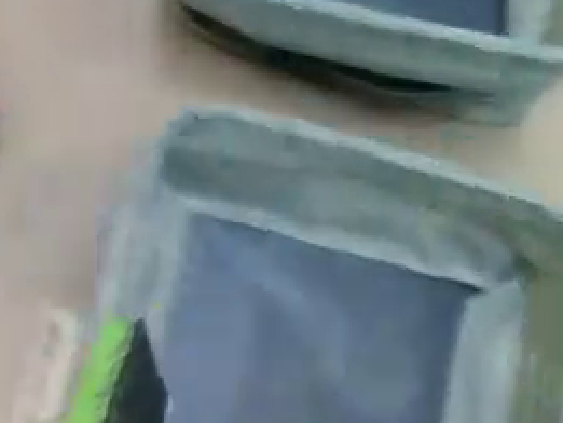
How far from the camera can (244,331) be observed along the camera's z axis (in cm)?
39.9

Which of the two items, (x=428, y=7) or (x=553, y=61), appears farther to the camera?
(x=428, y=7)

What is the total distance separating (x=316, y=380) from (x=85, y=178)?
0.158 meters

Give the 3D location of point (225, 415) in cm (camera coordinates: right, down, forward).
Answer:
(-2.9, 10.4, 39.1)

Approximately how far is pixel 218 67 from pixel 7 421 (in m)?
0.218

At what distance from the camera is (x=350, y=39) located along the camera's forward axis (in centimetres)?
36.1

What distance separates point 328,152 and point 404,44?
0.209ft

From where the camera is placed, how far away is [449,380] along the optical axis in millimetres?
414

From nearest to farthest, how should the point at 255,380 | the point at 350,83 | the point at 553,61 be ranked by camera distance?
the point at 553,61
the point at 255,380
the point at 350,83

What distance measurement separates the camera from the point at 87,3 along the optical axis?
1.348 ft

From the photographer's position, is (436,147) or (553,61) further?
(436,147)

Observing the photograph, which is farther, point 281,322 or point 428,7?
point 428,7

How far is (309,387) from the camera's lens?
0.402 m

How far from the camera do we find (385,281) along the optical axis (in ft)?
1.367

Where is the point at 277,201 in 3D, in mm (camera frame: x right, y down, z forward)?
(-2, -5, 401)

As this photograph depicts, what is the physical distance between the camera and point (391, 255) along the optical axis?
1.370 feet

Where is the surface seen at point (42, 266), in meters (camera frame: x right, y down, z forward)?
(-0.121, 0.030, 0.385)

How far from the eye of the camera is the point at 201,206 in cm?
40.2

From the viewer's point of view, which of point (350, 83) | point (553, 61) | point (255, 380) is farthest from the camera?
point (350, 83)

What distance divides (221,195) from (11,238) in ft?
0.361

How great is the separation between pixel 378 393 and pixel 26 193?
0.690 ft

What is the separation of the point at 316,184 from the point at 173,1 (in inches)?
5.19

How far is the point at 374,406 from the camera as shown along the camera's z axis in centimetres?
40.7
